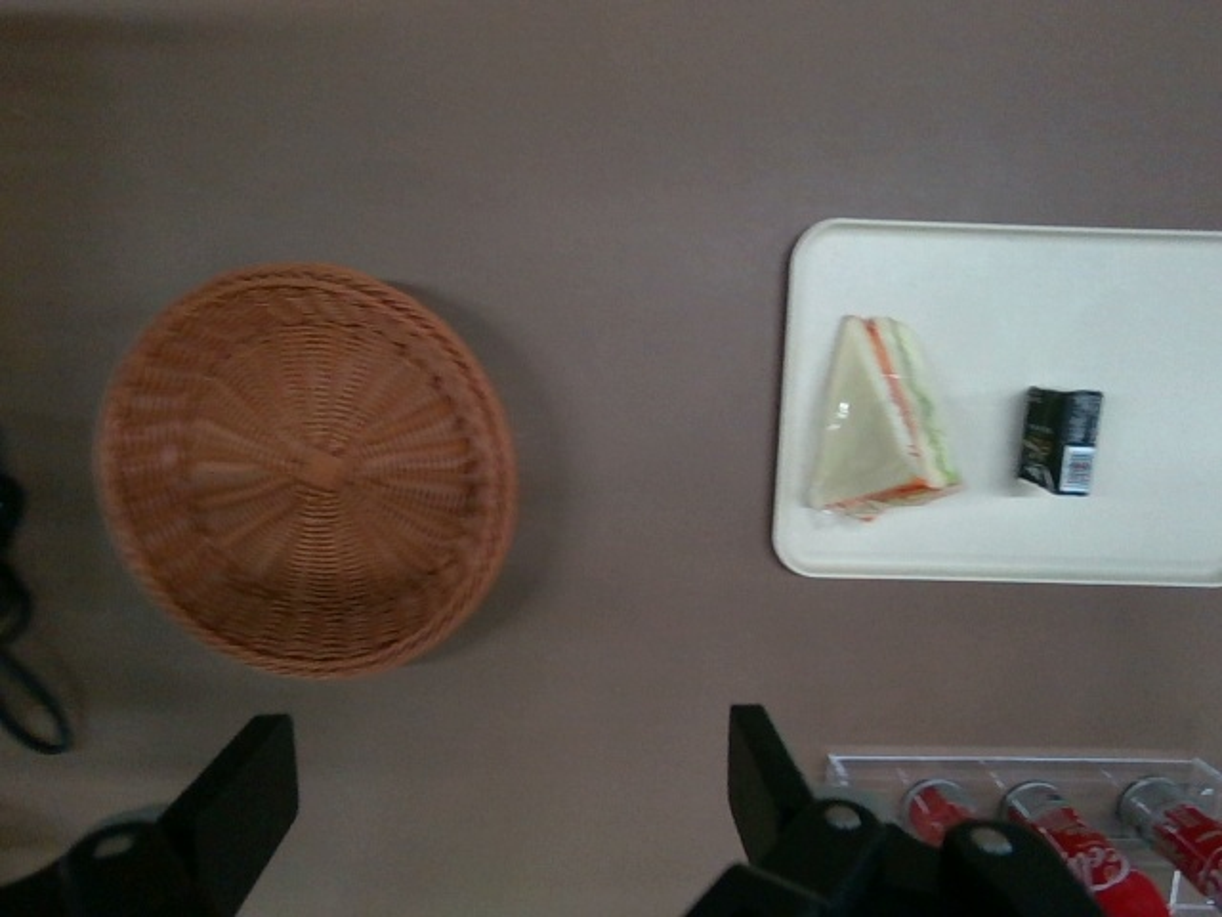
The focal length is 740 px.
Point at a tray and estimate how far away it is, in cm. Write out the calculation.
Location: (1146, 287)
Opposite edges: (995, 580), (1004, 227)
Size in pixels = √((1004 - 995)² + (580 - 227)²) = 353 px
Real size ≈ 26.5 cm
Distance = focal length × real size / size in pixels = 740 × 26.5 / 353 = 55.6 cm
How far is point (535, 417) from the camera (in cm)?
55.9
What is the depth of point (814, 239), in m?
0.54
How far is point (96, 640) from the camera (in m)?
0.58
